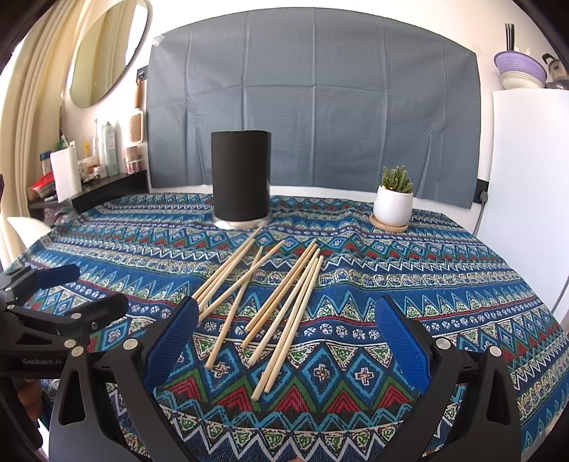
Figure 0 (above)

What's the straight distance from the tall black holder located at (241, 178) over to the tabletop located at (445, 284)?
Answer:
about 34.1 cm
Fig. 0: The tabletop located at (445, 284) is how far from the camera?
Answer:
about 22.6 cm
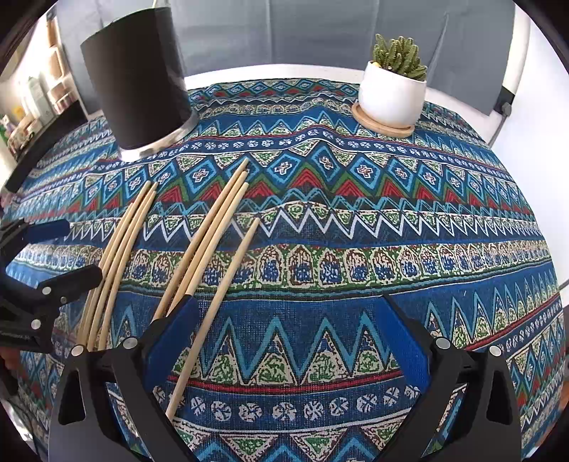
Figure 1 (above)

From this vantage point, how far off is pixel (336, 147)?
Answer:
about 18.8 cm
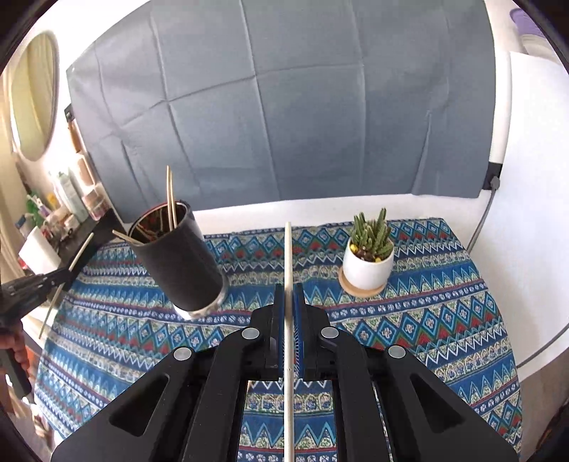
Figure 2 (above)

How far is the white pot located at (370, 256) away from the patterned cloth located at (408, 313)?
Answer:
about 11.3 cm
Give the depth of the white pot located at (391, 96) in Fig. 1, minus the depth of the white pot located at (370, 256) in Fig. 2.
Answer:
-11.9 cm
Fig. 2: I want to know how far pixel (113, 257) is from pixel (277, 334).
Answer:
about 62.9 cm
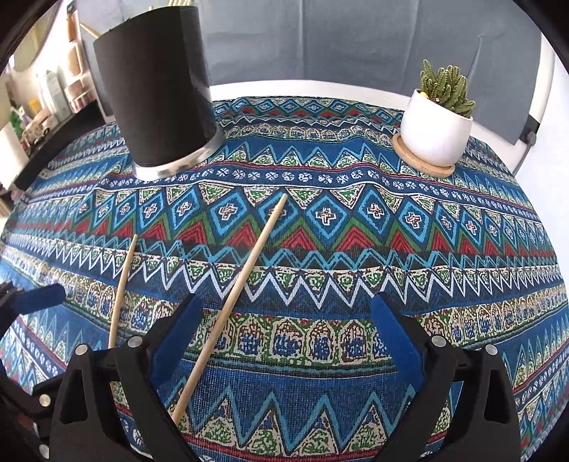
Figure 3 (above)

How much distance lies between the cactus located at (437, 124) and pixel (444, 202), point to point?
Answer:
about 7.5 cm
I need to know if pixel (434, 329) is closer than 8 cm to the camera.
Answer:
no
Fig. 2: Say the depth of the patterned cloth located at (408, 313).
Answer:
about 28.1 cm
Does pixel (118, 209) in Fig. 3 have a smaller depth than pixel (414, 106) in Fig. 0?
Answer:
yes
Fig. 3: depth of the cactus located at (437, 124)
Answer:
about 14.8 cm
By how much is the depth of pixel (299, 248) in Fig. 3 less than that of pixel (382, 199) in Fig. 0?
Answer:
23.7 cm
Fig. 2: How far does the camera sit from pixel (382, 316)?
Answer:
about 28.7 cm
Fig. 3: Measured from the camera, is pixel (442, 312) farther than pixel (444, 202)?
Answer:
no
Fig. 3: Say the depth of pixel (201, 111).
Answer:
about 17.4 cm
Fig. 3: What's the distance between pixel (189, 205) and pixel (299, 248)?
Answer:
about 9.4 cm
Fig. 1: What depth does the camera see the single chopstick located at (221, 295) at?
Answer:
about 11.9 cm
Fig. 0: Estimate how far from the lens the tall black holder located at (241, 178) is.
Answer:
about 34.0 cm
